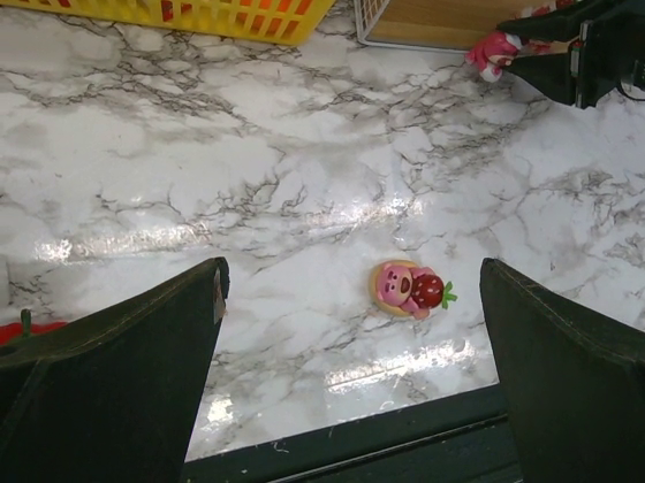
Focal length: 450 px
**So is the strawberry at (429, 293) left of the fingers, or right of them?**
right

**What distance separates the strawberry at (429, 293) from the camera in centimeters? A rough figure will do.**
around 40 centimeters

